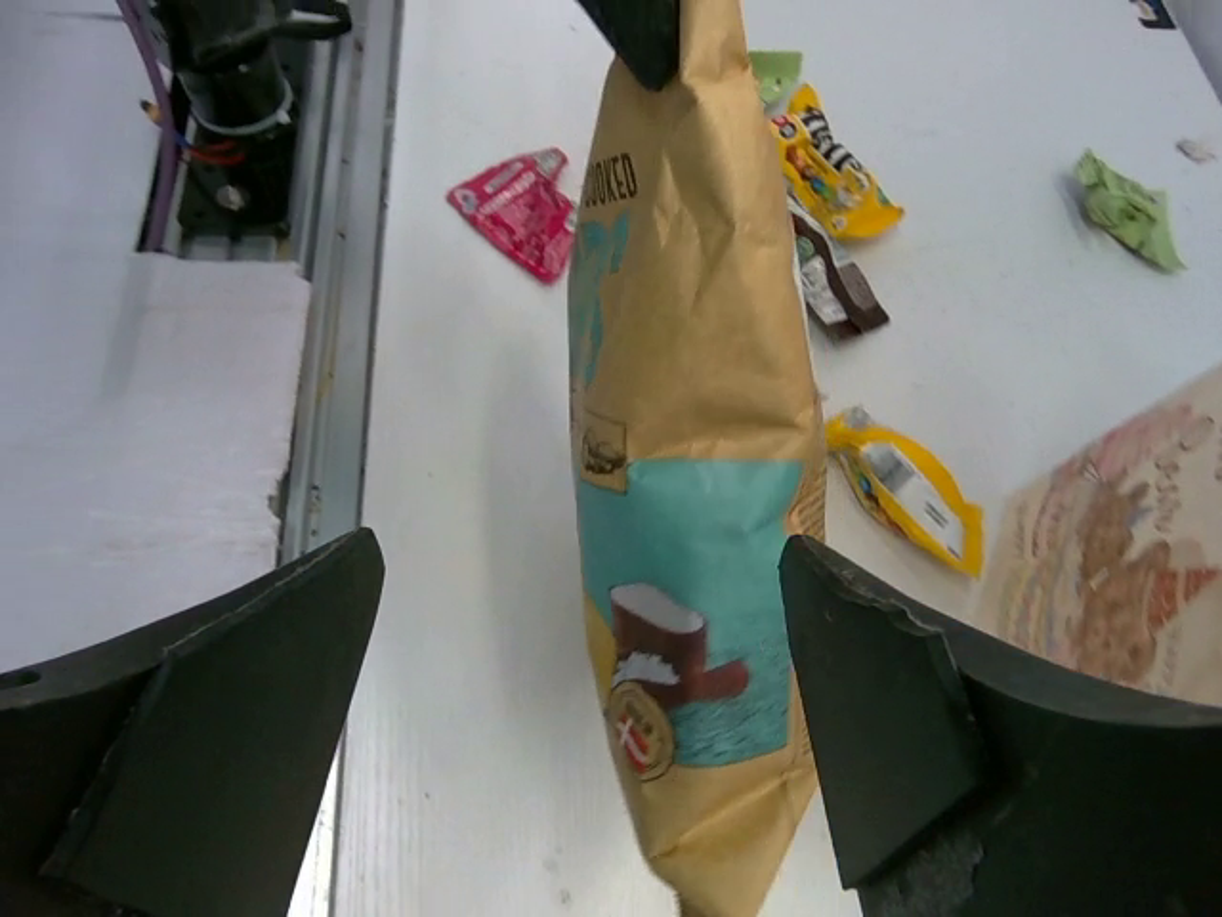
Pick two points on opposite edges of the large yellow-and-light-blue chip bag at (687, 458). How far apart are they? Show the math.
True size ≈ 7.1 cm
Opposite edges: (574, 467), (823, 448)
Size in pixels = √((823 - 574)² + (467 - 448)²) = 250 px
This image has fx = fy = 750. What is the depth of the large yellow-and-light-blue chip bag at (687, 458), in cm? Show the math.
Depth = focal length · true size / size in pixels = 750 · 7.1 / 250 = 21.3 cm
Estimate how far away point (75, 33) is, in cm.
55.4
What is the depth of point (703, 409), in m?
0.19
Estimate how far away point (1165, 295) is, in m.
0.55
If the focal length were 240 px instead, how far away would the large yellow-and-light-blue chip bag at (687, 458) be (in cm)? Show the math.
Depth = focal length · true size / size in pixels = 240 · 7.1 / 250 = 6.8 cm
